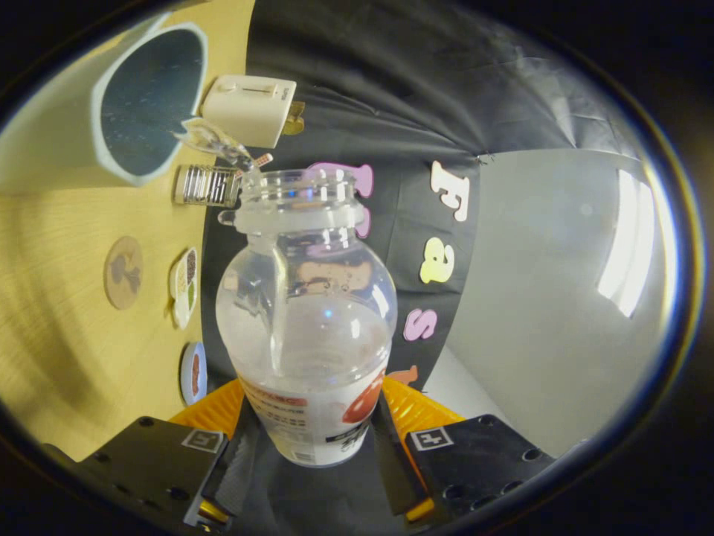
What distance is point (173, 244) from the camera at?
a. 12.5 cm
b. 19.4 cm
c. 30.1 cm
c. 30.1 cm
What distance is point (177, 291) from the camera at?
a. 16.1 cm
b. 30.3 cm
b. 30.3 cm
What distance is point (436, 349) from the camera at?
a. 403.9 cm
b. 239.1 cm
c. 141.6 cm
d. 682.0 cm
c. 141.6 cm
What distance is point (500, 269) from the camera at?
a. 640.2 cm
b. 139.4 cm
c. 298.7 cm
b. 139.4 cm
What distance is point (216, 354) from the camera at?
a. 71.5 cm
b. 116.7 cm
a. 71.5 cm
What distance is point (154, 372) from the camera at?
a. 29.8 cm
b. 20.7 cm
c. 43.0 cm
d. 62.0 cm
b. 20.7 cm
